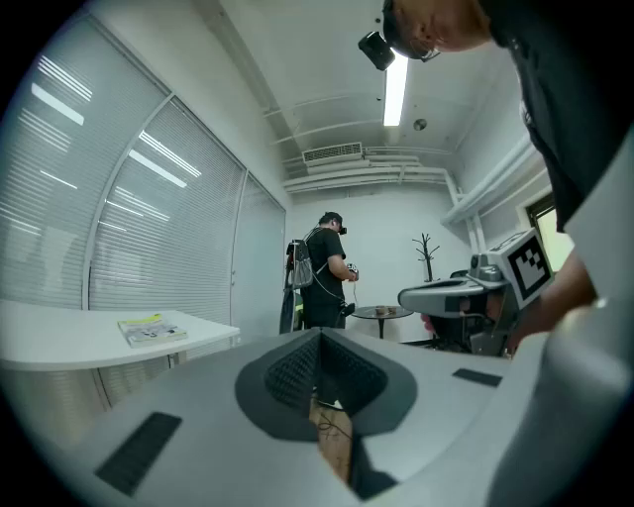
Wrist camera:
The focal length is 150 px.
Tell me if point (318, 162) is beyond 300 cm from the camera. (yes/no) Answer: no
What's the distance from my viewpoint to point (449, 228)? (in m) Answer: 2.051 m
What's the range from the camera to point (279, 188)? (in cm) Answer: 225.1 cm
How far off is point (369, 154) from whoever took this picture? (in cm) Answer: 203.8 cm
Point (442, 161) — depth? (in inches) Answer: 79.0 in
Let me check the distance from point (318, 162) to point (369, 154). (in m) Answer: 0.830 m
